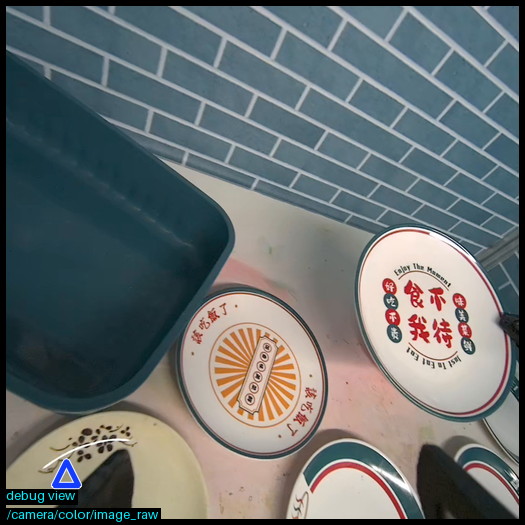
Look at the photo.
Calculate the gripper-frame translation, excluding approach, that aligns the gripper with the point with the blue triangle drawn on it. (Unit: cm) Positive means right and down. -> -15.3, 14.0
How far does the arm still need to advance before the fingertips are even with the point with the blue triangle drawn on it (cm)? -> 9.2
